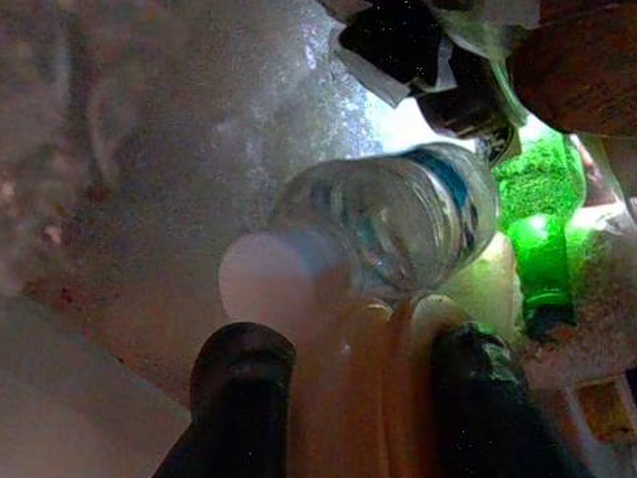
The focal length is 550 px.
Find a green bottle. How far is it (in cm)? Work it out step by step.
Location: (541, 181)
Edge pixels: (535, 125), (552, 328)
Size in the image = sqrt((552 - 535)**2 + (328 - 125)**2) = 204 px
Physical size ~ 12.0 cm
Depth = focal length * physical size / size in the image = 550 * 12.0 / 204 = 32.4 cm
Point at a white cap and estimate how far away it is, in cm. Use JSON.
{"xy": [284, 278], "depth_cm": 13.0}
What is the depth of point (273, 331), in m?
0.096
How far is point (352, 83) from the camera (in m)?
0.258
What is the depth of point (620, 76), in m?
0.237
